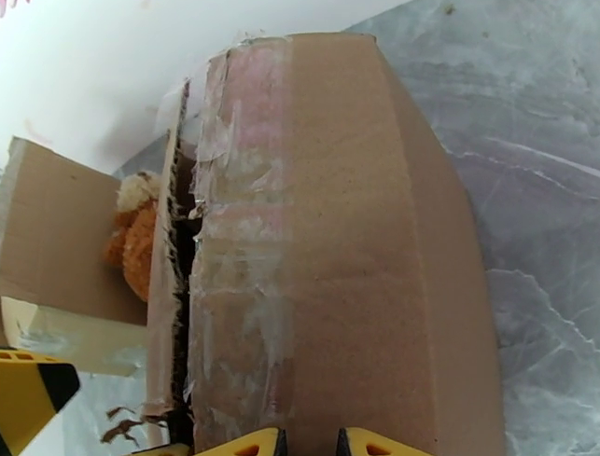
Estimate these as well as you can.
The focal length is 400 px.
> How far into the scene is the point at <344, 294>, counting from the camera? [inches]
The point at <344, 294> sits 4.1 inches from the camera.
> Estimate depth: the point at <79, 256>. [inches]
The estimated depth of the point at <79, 256> from the camera is 14.4 inches.
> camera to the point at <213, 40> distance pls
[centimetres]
From the viewpoint of this photo, the point at <213, 40> is 42.1 centimetres away.
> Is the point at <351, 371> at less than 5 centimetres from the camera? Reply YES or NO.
NO
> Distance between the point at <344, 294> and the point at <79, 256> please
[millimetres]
In the real scene, the point at <344, 294> and the point at <79, 256> are separated by 358 millimetres, point to point.
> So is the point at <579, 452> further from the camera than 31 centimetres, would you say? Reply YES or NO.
NO
